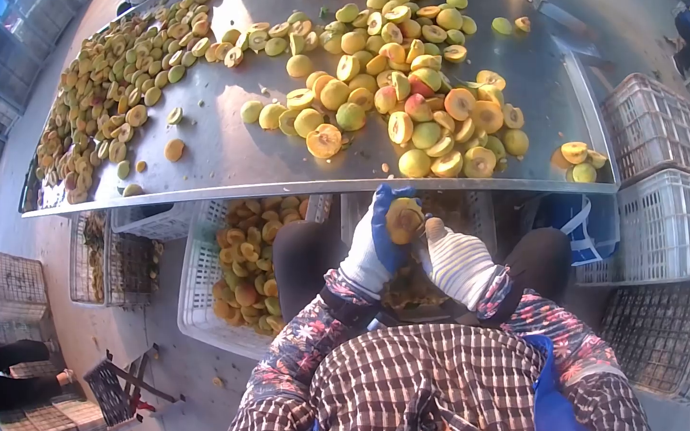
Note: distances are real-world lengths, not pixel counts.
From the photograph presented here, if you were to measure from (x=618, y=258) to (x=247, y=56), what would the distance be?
48.77 inches

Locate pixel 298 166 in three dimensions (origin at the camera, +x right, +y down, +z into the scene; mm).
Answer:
(-96, -100, 589)

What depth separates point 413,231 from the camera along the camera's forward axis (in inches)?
16.04

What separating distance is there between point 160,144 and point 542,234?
920 millimetres

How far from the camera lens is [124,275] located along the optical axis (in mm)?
868

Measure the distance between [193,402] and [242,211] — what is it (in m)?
0.83

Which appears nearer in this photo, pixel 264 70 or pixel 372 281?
pixel 372 281

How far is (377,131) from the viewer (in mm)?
583

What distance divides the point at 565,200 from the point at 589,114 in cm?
25.4

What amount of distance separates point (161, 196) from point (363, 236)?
0.51 metres

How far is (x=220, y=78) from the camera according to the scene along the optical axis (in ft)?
2.29

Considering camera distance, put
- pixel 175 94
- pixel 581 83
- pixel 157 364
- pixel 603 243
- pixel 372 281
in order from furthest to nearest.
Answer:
pixel 157 364 → pixel 175 94 → pixel 603 243 → pixel 581 83 → pixel 372 281

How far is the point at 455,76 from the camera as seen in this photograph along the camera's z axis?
582mm

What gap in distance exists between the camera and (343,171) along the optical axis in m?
0.57

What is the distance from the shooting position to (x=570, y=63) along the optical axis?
543 mm

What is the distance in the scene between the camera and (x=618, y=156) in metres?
0.56

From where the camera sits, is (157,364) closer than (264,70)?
No

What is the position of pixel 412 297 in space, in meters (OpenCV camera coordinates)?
(0.167, 0.206, 0.703)

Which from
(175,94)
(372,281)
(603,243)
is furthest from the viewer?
(175,94)

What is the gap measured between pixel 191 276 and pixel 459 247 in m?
0.71

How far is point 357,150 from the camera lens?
1.894 feet

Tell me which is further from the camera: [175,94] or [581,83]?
[175,94]

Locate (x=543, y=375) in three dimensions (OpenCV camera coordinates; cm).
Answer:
(19.5, 16.3, 21.2)
